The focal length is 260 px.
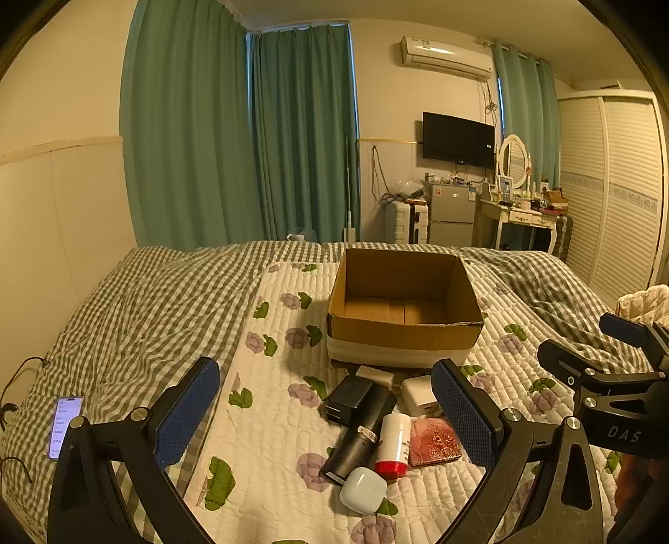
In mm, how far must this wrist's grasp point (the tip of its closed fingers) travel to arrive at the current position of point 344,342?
224

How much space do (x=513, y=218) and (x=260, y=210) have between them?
2.271 meters

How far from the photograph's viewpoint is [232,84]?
1.408 meters

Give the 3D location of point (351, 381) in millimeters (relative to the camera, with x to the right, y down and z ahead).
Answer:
(38, 131, 339)

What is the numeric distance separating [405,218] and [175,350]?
183.4 cm

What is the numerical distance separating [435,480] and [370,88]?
2.540 meters

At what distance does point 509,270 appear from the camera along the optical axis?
19.48 inches

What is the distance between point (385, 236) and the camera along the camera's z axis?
2.342 m

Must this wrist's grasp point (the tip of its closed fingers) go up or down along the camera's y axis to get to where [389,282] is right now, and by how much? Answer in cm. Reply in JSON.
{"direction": "up", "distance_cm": 4.3}

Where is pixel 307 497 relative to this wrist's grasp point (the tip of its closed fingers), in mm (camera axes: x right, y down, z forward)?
(-17, 178, 65)

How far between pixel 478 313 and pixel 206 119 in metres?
1.653

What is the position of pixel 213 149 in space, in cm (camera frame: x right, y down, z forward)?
(-69.2, -85.4, 133.0)

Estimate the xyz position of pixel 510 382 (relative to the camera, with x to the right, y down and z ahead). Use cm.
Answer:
(28.6, 14.6, 29.8)

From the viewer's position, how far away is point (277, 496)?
17.3 cm

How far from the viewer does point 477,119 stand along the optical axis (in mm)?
1704

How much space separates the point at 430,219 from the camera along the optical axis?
1840mm

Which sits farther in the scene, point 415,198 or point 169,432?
point 415,198

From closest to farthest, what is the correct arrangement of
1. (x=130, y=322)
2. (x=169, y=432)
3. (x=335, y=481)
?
(x=169, y=432), (x=335, y=481), (x=130, y=322)

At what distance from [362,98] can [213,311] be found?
2.290 metres

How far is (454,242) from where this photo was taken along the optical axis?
1.901 m

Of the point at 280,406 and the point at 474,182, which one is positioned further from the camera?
the point at 474,182

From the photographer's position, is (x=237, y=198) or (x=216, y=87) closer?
(x=216, y=87)

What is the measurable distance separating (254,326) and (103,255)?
640 mm

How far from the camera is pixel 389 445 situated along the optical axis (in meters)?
0.239

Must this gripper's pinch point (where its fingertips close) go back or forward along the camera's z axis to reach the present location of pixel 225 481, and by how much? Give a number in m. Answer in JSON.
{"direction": "forward", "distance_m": 0.026}

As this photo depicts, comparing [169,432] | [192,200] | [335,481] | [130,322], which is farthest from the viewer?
[192,200]

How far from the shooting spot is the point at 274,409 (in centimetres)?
28.6
